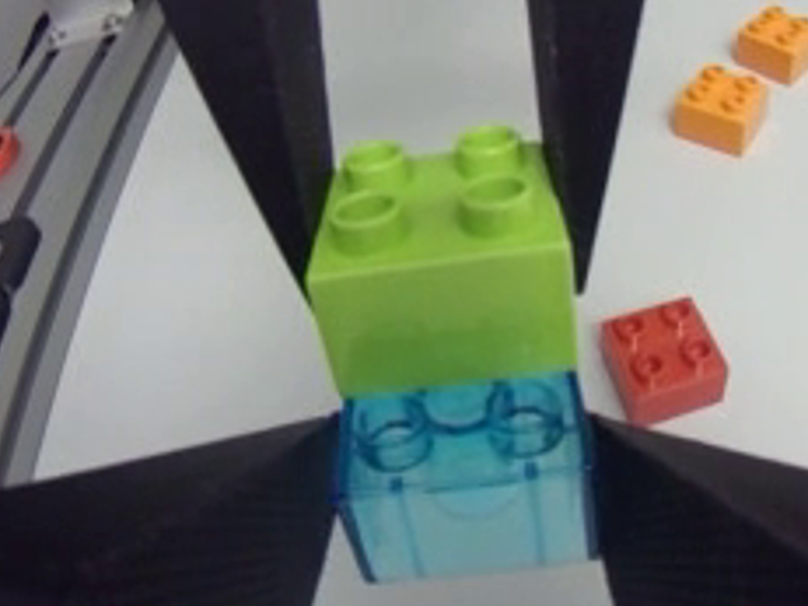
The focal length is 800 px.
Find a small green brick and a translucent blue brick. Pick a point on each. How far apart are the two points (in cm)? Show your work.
Small green brick: pixel (442, 288), depth ≈ 9.4 cm
Translucent blue brick: pixel (463, 457), depth ≈ 9.4 cm
Difference across the image ≈ 2.1 cm
Depth difference = 9.4 − 9.4 = 0.0 cm
Straight-line distance = √(difference across the image² + depth difference²) = √(2.1² + 0.0²) = 2.1 cm
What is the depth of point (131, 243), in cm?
33.6
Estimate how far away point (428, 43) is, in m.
0.417
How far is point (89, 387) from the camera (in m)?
0.281
